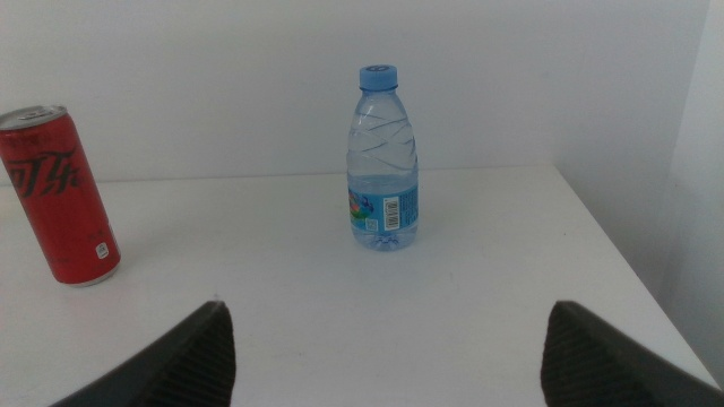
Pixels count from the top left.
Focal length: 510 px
need to line the fingers up with the red can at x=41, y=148, which way, left or right? Left.
Along the approach direction, how far must the gripper still advance to reach the red can? Use mm. Roughly is fine. ~283 mm.
